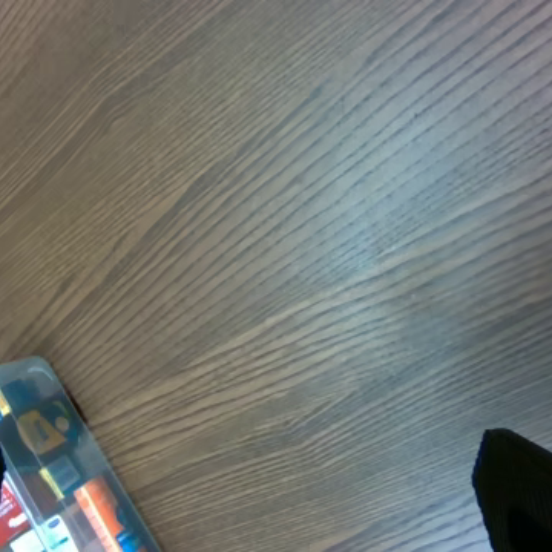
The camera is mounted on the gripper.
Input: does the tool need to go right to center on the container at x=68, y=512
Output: No
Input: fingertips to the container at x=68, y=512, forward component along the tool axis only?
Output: 8.1 in
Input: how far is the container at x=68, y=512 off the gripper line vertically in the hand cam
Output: Down by 10.3 in
